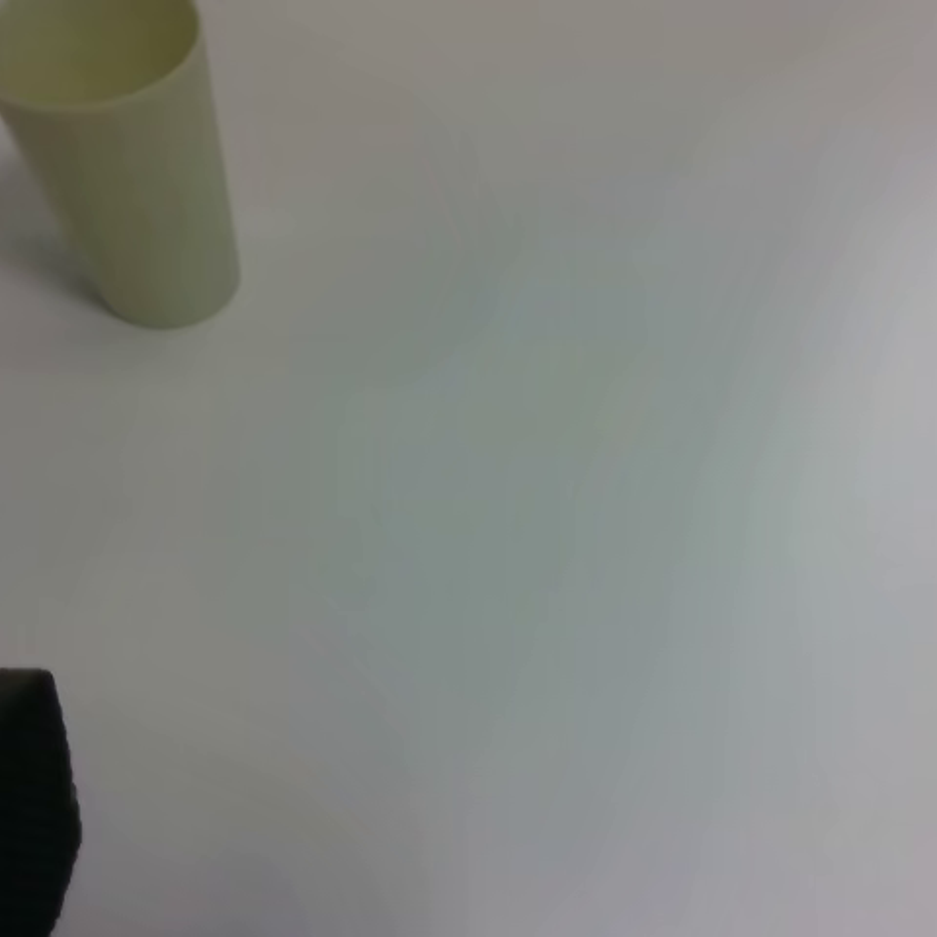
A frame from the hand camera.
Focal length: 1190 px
To aim the arm at the pale cup near (x=110, y=166), jog it 0.13 m to the left and 0.02 m up.
Along where the gripper points, the separation between its tips and the pale cup near (x=110, y=166) is 0.29 m.
